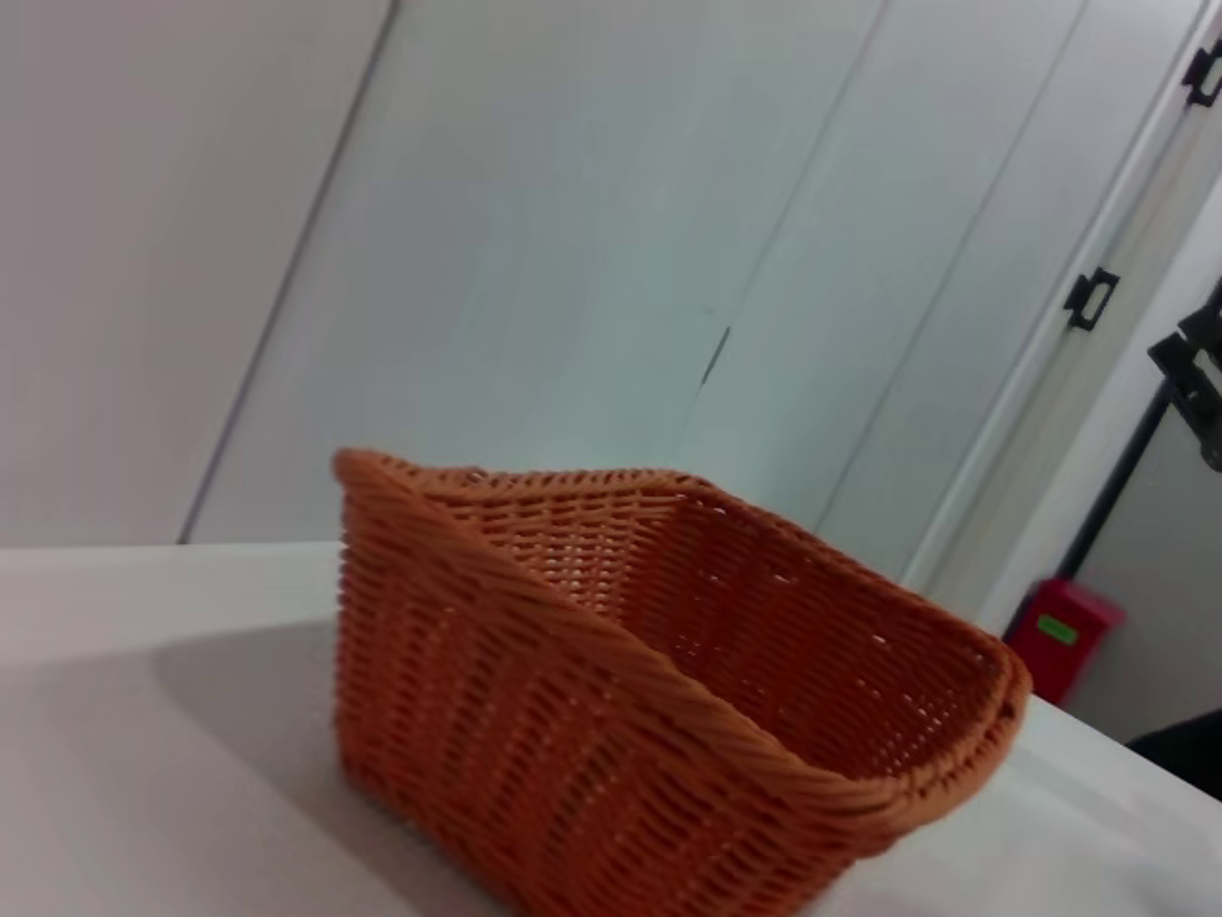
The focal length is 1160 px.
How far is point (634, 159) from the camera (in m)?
0.58
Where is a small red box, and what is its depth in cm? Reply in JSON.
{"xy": [1058, 629], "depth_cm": 181.6}
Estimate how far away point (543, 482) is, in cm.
47.1
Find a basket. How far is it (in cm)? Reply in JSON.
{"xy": [625, 688], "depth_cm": 29.1}
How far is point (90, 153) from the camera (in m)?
0.37
